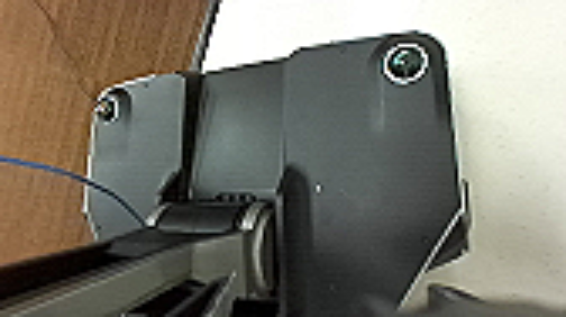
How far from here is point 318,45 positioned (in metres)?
0.452

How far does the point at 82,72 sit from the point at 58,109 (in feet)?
0.528

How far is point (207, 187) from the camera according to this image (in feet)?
1.737

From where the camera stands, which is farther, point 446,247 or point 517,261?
point 517,261

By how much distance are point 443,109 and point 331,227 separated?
0.687ft

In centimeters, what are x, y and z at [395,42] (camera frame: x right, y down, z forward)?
(15.4, -15.8, 41.4)

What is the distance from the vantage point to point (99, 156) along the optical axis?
0.599m

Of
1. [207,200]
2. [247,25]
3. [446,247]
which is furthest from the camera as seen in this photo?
[247,25]

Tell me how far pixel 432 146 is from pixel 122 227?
53.2cm

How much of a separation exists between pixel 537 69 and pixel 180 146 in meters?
0.687

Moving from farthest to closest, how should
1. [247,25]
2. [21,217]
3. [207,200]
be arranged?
[21,217] > [247,25] > [207,200]

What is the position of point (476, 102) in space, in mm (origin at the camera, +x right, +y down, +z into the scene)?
(395, -113, 618)

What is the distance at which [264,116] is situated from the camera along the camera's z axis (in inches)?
20.01

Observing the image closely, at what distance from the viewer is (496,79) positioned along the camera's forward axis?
60.6 cm

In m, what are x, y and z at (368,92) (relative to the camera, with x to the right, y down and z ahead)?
(0.119, -0.090, 0.417)

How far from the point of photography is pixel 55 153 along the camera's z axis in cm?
104.1

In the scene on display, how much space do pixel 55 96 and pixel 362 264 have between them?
1.155m

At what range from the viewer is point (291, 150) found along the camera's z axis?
0.442 metres

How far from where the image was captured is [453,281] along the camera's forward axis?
2.092 ft

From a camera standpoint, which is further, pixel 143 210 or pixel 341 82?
pixel 143 210

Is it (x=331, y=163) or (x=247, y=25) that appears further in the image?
(x=247, y=25)

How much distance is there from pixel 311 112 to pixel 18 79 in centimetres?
116.4

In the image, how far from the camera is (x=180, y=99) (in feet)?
1.790
